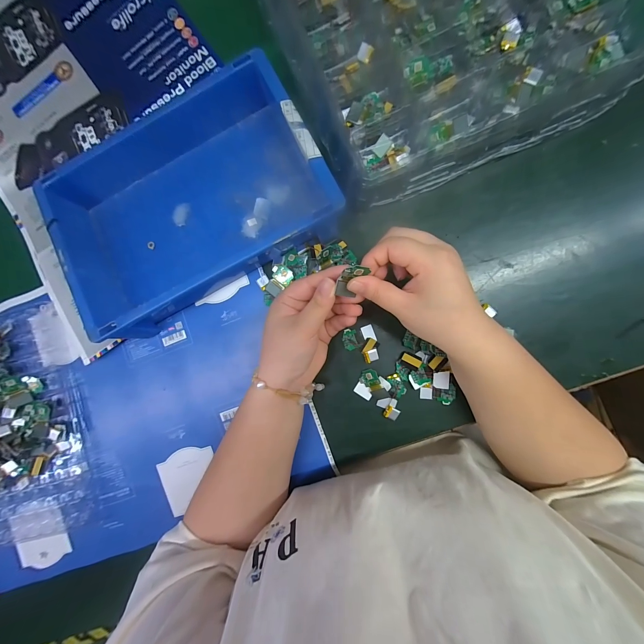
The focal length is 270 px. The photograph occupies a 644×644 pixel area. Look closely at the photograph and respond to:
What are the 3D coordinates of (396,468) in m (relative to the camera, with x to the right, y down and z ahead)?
(0.074, 0.144, 0.267)

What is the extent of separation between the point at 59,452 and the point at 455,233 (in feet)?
1.865

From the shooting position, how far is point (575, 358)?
0.307 meters

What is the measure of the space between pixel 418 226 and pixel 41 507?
0.603 metres

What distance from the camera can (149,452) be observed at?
1.153ft

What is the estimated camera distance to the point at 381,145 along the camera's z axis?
0.289 metres

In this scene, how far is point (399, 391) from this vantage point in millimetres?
319

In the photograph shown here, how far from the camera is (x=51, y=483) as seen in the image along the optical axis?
35.8 cm

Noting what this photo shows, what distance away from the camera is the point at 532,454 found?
25.8 cm

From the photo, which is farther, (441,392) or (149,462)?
(149,462)

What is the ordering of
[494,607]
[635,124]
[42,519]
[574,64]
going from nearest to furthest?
[494,607] → [574,64] → [635,124] → [42,519]

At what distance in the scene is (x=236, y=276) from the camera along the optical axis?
0.341 metres

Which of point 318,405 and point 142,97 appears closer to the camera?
point 318,405

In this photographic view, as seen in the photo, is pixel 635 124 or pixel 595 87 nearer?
pixel 595 87

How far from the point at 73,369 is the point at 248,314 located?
9.88 inches

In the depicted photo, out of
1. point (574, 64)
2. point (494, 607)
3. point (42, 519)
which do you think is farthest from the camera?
point (42, 519)

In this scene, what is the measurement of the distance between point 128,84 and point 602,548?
0.714 meters

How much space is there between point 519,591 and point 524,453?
136 mm

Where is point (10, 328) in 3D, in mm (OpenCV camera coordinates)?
(-419, 9, 366)

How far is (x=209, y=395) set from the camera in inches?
13.69

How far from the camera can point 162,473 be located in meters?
0.348

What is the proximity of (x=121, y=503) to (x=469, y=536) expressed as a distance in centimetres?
41.2

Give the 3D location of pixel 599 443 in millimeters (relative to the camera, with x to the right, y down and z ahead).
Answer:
(254, 111, 249)
